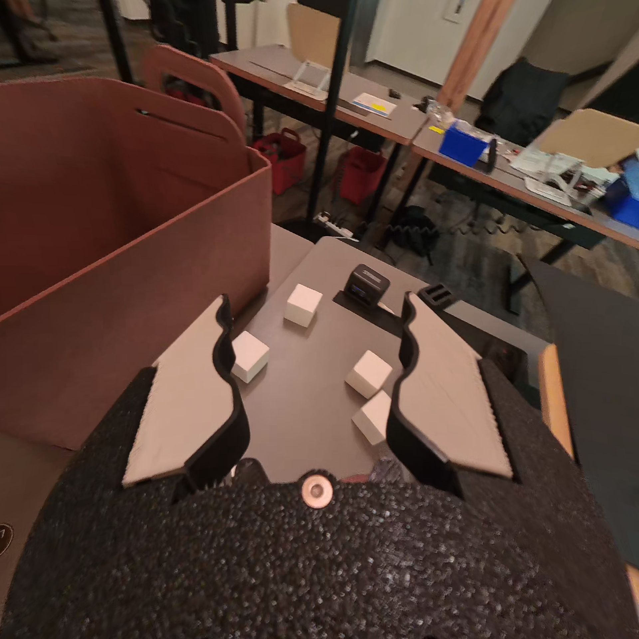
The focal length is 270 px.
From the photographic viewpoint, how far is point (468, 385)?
8.0 cm

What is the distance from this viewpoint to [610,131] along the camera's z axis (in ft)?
3.67

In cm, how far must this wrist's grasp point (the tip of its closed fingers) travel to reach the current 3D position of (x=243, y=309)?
40.9

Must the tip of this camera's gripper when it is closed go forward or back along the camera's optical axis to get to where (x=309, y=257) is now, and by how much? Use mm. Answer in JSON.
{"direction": "forward", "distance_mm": 458}

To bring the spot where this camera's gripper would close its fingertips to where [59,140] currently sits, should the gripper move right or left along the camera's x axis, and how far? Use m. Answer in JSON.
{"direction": "left", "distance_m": 0.387}

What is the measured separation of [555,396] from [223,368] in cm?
35.4

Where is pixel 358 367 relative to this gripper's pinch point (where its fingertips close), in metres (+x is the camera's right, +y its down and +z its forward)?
(0.060, 0.089, 0.261)

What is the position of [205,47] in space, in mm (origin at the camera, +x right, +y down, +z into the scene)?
(-785, -1882, 1852)

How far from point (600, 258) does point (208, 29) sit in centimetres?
385.2

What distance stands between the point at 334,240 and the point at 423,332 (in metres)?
0.60

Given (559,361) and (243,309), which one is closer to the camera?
(559,361)

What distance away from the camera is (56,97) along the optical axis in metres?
0.38

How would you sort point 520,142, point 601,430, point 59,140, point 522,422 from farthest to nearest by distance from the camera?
point 520,142 → point 59,140 → point 601,430 → point 522,422

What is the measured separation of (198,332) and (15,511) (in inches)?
16.91

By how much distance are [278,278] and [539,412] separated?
0.57 meters

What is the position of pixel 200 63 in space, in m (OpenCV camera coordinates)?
(-0.153, -0.327, 0.343)

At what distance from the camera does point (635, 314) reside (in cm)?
43.1

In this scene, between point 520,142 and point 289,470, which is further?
point 520,142

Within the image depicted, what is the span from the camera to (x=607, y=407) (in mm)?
290

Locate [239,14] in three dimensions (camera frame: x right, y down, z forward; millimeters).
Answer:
(-1054, -4020, 3530)

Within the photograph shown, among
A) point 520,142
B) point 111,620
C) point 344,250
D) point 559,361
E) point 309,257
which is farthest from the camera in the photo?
point 520,142

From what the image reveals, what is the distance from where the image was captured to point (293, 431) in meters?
0.39

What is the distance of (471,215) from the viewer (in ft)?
8.52

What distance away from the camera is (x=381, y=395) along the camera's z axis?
1.302 ft

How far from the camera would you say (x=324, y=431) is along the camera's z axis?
0.40 metres

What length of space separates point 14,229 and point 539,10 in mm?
7411

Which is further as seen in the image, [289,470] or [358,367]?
[358,367]
